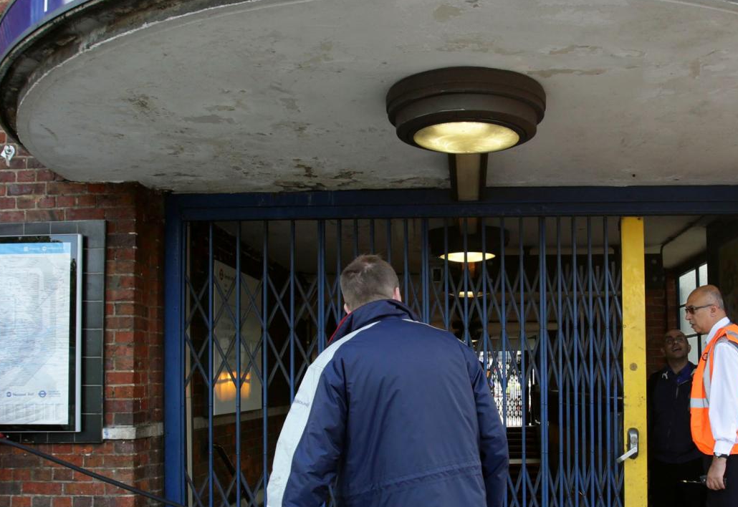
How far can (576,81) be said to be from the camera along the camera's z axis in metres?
3.68

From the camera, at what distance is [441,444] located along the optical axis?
2655 millimetres

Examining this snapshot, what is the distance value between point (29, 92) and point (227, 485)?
3.41m

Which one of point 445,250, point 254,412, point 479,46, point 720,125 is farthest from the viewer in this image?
point 254,412

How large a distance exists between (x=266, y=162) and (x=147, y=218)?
1.03m

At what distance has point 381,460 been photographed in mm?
2660

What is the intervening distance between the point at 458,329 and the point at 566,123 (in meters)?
3.27

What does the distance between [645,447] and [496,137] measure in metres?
2.53

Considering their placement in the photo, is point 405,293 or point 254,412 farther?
point 254,412

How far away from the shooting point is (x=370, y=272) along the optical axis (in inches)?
119

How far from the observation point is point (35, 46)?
3747 mm

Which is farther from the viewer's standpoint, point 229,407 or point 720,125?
point 229,407

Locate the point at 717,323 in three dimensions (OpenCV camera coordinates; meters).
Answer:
(2.02, 0.41, 4.72)

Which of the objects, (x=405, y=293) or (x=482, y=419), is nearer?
(x=482, y=419)

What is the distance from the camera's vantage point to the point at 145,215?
5424 mm

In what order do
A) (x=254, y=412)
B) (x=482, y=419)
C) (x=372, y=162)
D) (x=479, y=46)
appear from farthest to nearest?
(x=254, y=412), (x=372, y=162), (x=479, y=46), (x=482, y=419)

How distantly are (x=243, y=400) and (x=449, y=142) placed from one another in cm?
352

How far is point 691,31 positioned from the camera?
10.5 feet

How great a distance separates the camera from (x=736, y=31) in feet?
10.5

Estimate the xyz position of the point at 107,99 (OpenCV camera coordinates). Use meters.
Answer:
(-1.13, -0.66, 3.98)

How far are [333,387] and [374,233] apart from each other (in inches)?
122

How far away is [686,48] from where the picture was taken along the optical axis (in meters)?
3.33

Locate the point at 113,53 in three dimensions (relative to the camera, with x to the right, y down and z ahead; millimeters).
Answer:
(-988, -773, 3563)
